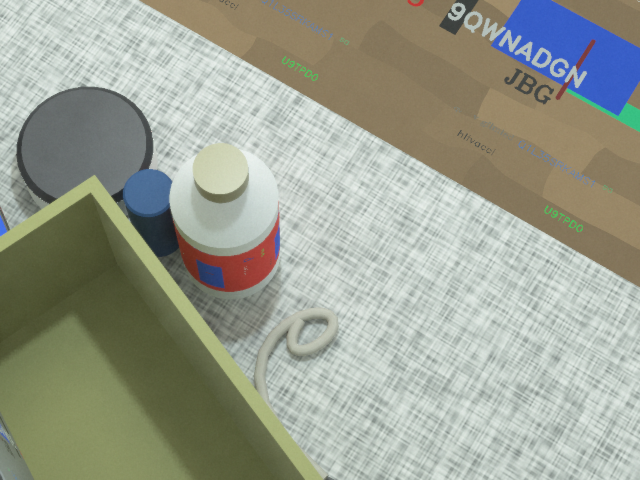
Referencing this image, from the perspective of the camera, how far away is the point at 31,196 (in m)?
0.88

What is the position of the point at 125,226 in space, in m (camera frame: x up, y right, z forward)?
(0.007, -0.105, 0.741)

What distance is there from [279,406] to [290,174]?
15.2 centimetres

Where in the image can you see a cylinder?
(151,210)

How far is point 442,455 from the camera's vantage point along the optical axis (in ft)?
2.69

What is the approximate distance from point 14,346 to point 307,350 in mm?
179

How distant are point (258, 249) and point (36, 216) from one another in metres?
0.13

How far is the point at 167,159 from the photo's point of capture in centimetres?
88.6

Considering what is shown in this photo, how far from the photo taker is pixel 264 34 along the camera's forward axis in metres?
1.75

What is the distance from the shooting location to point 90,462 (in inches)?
32.03

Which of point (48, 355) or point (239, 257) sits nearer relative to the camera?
point (239, 257)

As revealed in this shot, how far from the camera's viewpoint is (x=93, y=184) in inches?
29.49

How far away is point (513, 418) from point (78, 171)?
30.5 cm

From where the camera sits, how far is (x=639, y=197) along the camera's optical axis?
5.521ft

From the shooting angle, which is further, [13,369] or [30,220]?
[13,369]

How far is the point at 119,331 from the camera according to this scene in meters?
0.84

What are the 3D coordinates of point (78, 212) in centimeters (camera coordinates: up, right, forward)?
(1.5, -13.3, 75.8)

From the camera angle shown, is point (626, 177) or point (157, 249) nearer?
point (157, 249)

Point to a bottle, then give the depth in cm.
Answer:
(227, 221), 75.6 cm
